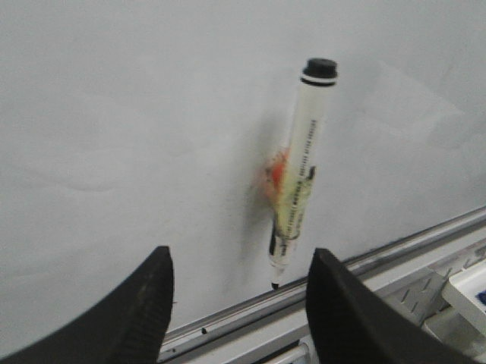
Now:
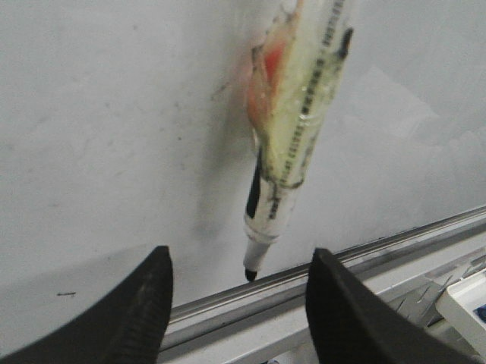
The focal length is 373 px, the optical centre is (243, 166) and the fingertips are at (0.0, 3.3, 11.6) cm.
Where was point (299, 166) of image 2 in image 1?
[295, 228]
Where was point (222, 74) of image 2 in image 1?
[250, 182]
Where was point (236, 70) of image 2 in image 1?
[258, 178]
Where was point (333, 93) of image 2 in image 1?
[310, 193]
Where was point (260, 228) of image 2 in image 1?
[277, 260]
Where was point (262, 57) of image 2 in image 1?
[271, 174]
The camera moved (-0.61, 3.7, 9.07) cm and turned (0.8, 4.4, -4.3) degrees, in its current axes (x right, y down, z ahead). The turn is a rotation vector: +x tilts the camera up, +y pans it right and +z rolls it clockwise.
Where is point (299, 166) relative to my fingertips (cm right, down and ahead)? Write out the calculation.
Same point in image 1: (295, 228)
Lens distortion: small
Corrected for the turn = (295, 228) rotated by (-0.8, -4.4, 4.3) degrees = (261, 236)
Shift in y = 236 - 166 = 70 px
Pixels from centre = 236 - 166 = 70 px
Depth = (focal length * move down - pixels from centre * move ahead) / shift = (373 * 3.7 - 70 * 9.07) / 70 = (1380.1 - 634.9) / 70 = 745.2 / 70 = 10.6 cm
Right of the camera = (x - centre x) * depth / focal length = (299 - 243) * 10.6 / 373 = 1.6 cm
Down from the camera = (y - centre y) * depth / focal length = (166 - 166) * 10.6 / 373 = 0.0 cm
From the fingertips = (right, down, depth) - fingertips = (1.6, 0.0, 10.6) - (0.0, 3.3, 11.6) = (1.6, -3.3, -1.0) cm
Between the fingers? no
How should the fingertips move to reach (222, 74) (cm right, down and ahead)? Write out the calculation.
Same point in image 1: (250, 182)
Lens distortion: small
Corrected for the turn = (250, 182) rotated by (-0.8, -4.4, 4.3) degrees = (220, 187)
Shift in y = 187 - 74 = 113 px
Pixels from centre = 187 - 166 = 21 px
Depth = (focal length * move down - pixels from centre * move ahead) / shift = (373 * 3.7 - 21 * 9.07) / 113 = (1380.1 - 190.47) / 113 = 1189.63 / 113 = 10.5 cm
Right of the camera = (x - centre x) * depth / focal length = (222 - 243) * 10.5 / 373 = -0.6 cm
Down from the camera = (y - centre y) * depth / focal length = (74 - 166) * 10.5 / 373 = -2.6 cm
From the fingertips = (right, down, depth) - fingertips = (-0.6, -2.6, 10.5) - (0.0, 3.3, 11.6) = (-0.6, -5.9, -1.1) cm
Between the fingers? no
